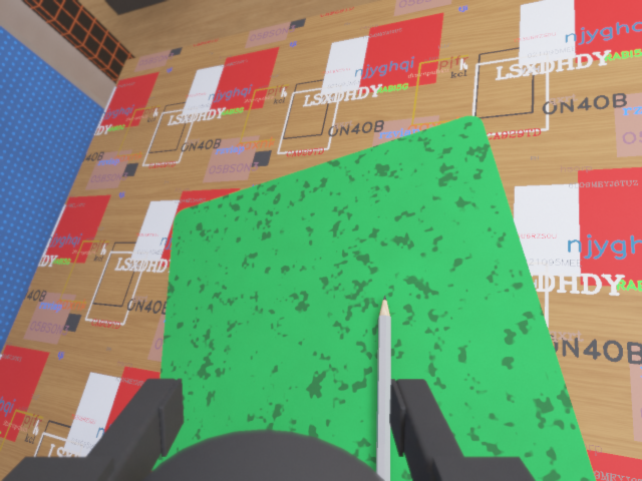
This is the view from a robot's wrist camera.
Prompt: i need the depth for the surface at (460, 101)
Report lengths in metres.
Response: Looks like 0.329 metres.

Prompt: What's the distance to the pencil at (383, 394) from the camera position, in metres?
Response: It's roughly 0.259 metres from the lens.

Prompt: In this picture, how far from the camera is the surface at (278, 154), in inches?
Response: I'd estimate 15.0 inches.

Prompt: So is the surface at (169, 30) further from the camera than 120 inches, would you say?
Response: No.

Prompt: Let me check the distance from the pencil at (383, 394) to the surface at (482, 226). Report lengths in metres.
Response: They're about 0.118 metres apart.

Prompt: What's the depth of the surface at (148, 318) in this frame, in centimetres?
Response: About 36.6 centimetres from the camera.

